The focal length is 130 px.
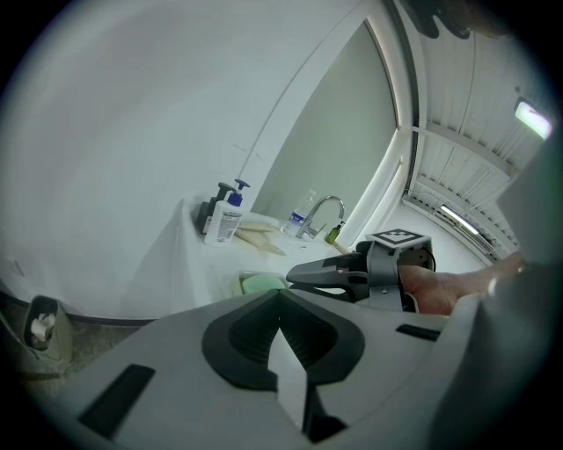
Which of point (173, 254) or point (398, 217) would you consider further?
point (398, 217)

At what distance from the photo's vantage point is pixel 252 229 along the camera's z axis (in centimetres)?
44.2

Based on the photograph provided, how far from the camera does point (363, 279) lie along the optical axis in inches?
4.85

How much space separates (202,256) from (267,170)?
33.7 cm

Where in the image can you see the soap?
(260,282)

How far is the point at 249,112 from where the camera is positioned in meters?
0.304

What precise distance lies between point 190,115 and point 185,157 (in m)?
0.108

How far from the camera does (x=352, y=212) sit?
63.47 inches

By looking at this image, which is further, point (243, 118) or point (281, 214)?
point (281, 214)

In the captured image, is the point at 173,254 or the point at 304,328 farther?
the point at 173,254

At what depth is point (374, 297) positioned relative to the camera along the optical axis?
0.095 metres

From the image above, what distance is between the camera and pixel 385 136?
1.152 m

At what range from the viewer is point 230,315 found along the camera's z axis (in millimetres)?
64

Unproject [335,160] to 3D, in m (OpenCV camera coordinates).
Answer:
(0.408, -0.475, 0.890)

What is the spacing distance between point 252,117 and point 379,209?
2.915 meters

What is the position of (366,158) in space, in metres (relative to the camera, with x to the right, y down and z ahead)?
(0.874, -0.670, 1.137)

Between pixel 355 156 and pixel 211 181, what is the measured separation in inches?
46.82

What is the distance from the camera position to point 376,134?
3.385ft
